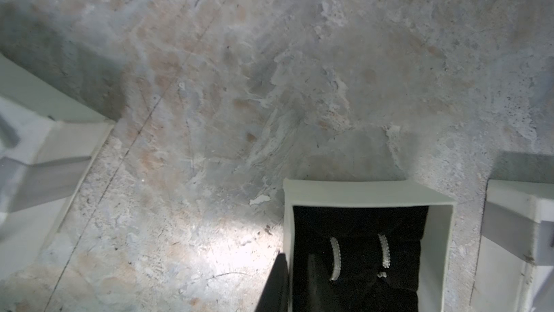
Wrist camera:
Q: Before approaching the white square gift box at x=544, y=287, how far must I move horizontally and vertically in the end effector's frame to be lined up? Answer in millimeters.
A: right 124 millimeters, then down 27 millimeters
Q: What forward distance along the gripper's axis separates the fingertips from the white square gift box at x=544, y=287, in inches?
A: 0.4 inches
